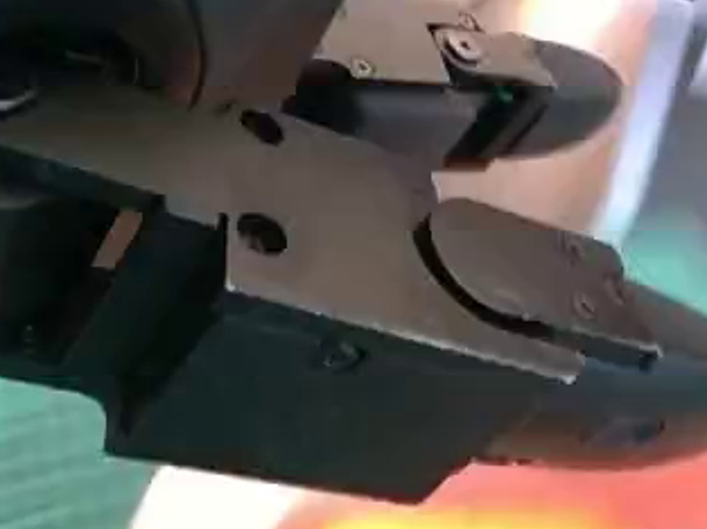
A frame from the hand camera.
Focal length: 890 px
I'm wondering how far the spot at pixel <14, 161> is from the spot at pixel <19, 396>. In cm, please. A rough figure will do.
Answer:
37
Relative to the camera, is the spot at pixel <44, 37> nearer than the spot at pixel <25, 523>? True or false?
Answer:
True.
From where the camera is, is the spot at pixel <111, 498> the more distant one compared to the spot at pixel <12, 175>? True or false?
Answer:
True.
